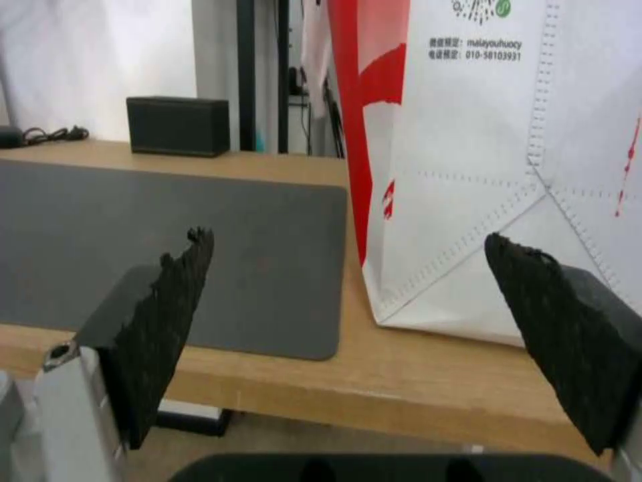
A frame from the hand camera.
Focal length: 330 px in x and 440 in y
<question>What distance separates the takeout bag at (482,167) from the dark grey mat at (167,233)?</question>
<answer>About 38.1 cm.</answer>
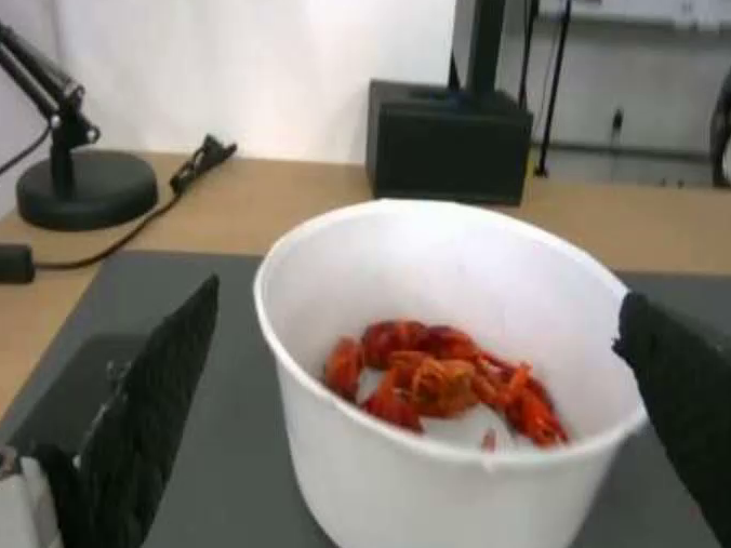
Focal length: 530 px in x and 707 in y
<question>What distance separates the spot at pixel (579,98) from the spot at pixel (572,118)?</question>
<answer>About 8.6 cm.</answer>
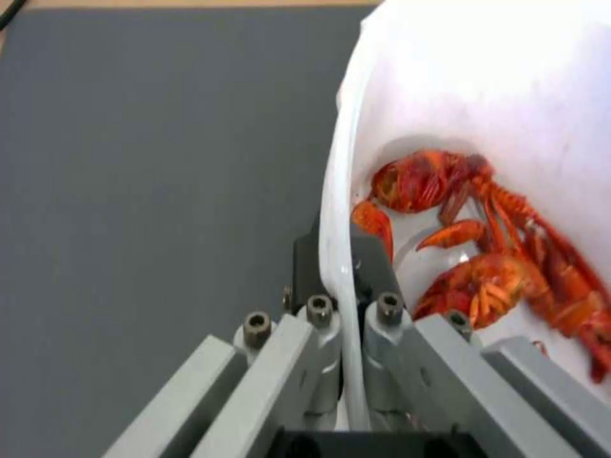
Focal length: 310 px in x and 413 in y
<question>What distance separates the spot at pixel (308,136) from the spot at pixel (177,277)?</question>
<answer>About 12.7 cm.</answer>
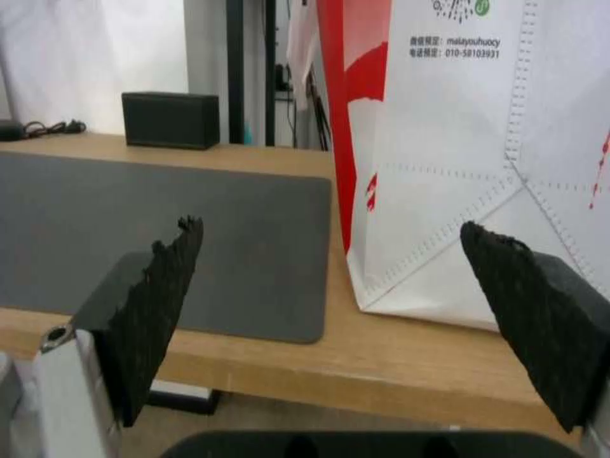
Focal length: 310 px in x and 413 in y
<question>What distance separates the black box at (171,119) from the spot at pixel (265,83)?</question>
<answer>About 78.8 cm.</answer>
